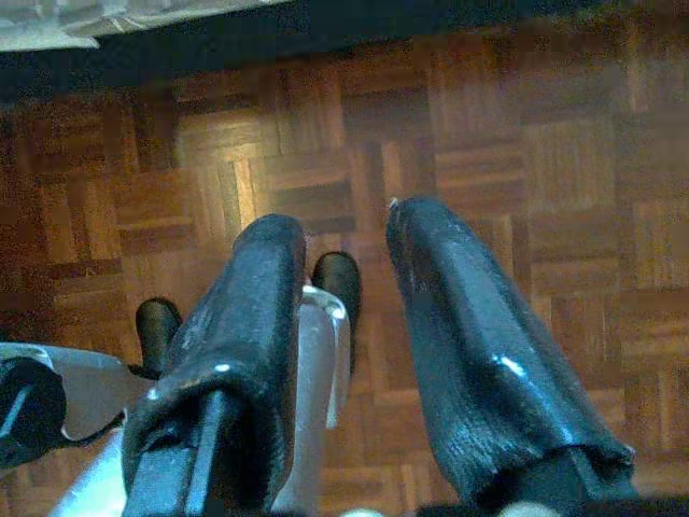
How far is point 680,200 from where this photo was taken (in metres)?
0.645

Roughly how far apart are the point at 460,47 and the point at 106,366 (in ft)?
2.014

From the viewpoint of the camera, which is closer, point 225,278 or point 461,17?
point 225,278

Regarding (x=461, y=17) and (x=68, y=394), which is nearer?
(x=68, y=394)

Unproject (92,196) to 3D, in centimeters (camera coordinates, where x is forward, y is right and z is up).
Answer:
(69.2, -40.4, 9.8)

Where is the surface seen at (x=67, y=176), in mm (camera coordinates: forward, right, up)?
(690, -443, 131)

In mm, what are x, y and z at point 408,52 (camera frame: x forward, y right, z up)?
(632, 96, 302)

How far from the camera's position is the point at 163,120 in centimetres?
66.4

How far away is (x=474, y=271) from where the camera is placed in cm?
6.5

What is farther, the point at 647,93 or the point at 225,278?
the point at 647,93

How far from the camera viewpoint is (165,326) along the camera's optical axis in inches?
26.83

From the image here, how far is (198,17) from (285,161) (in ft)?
0.770

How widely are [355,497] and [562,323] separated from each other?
1.478 feet

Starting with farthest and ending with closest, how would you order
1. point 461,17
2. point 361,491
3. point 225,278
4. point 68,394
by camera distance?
point 361,491, point 461,17, point 68,394, point 225,278

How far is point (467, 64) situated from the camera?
2.071 feet

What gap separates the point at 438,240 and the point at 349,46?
2.106 feet

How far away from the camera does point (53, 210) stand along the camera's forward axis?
701mm

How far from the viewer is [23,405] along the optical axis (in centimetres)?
32.3

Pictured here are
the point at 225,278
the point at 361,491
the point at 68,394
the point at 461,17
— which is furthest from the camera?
the point at 361,491

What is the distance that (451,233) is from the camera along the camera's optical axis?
0.238ft

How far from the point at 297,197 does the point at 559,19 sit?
1.512 ft

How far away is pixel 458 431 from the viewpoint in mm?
62

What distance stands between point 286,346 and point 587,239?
0.717 metres
